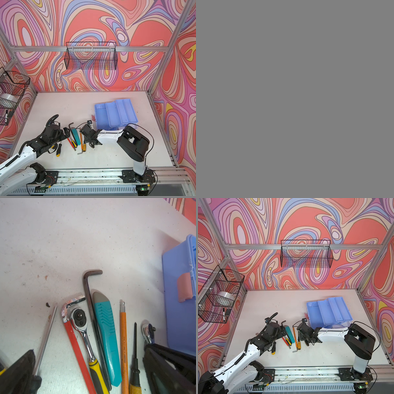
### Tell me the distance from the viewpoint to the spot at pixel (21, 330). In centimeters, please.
around 15.1 cm

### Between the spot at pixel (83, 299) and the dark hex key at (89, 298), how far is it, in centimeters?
around 1.1 cm

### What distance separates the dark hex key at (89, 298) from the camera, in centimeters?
around 20.2 cm

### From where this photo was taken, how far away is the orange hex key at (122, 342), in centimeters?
around 21.8 cm

